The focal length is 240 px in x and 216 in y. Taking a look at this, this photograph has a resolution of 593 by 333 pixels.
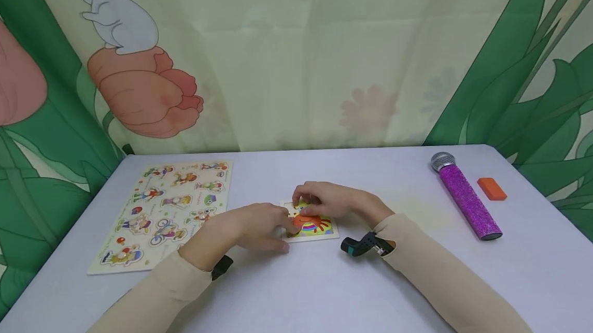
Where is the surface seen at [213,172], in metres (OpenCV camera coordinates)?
(-0.207, 0.016, 0.600)

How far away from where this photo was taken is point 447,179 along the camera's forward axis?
0.540m

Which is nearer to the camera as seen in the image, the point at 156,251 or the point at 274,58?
the point at 156,251

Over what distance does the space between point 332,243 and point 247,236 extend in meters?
0.177

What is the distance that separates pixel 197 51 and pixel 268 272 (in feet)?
1.635

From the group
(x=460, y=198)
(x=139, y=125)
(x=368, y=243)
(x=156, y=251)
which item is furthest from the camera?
(x=139, y=125)

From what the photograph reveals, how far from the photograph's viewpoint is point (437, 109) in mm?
625

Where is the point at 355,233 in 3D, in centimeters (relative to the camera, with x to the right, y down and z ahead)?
(11.3, 14.3, 46.4)

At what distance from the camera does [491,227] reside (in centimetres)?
43.7

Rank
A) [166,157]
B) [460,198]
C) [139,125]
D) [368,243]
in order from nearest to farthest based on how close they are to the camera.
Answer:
[368,243]
[460,198]
[139,125]
[166,157]

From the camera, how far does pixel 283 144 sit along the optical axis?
2.227ft

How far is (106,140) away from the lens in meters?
0.609

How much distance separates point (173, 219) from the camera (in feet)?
1.622

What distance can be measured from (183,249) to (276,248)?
15.1cm

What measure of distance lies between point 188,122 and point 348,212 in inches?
18.56

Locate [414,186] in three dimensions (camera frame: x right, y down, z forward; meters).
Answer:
(0.275, 0.052, 0.561)

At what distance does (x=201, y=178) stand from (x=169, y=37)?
1.076 ft

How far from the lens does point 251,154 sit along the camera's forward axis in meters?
0.664

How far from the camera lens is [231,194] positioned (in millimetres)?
548

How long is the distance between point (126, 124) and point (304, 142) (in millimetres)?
443

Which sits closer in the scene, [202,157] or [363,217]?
[363,217]

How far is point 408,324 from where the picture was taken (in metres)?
0.355
